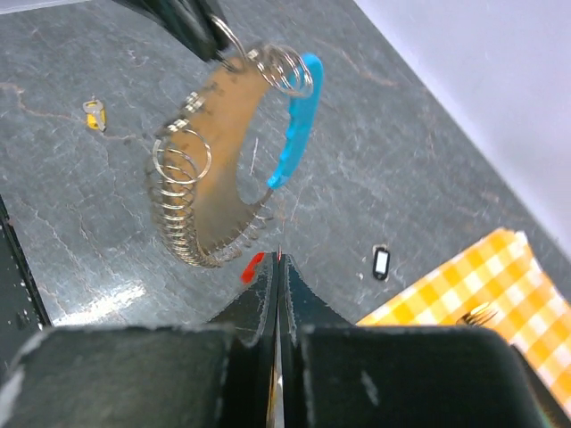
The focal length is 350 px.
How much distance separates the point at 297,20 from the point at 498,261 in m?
0.554

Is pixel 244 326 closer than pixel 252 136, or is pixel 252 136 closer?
pixel 244 326

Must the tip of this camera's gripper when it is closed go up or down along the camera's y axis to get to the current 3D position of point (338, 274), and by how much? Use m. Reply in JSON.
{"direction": "down", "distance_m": 0.059}

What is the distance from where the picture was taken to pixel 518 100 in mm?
574

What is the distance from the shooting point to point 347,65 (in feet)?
2.112

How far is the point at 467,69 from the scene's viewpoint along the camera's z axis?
24.52 inches

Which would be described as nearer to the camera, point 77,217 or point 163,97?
point 77,217

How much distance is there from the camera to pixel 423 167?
1.919 ft

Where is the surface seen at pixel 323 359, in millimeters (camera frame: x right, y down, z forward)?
(4, 13, 32)

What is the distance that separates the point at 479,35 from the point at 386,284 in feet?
1.491

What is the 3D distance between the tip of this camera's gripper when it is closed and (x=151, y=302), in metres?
0.307

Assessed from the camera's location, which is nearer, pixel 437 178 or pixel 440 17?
pixel 437 178

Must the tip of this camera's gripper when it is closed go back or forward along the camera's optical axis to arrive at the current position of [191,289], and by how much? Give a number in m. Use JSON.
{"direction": "forward", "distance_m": 0.270}

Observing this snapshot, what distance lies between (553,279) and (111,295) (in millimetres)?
647

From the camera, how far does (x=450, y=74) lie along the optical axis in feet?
2.144

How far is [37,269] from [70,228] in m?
0.057

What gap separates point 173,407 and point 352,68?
69.3cm

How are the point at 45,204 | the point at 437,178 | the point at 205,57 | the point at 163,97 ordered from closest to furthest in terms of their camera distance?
the point at 205,57, the point at 45,204, the point at 163,97, the point at 437,178

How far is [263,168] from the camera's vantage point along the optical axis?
511 millimetres

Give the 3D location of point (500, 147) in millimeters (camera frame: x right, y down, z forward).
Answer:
(394, -122, 628)

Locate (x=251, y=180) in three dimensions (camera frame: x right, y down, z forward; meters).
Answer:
(-0.047, -0.049, 0.499)

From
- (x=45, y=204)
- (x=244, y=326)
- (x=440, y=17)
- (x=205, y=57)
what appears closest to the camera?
(x=244, y=326)

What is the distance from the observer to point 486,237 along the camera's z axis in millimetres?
542

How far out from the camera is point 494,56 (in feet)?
1.897

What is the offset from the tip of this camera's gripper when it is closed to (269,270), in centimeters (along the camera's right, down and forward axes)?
(-0.3, -0.1, -2.5)

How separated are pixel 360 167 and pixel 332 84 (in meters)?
0.171

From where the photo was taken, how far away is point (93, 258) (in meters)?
0.408
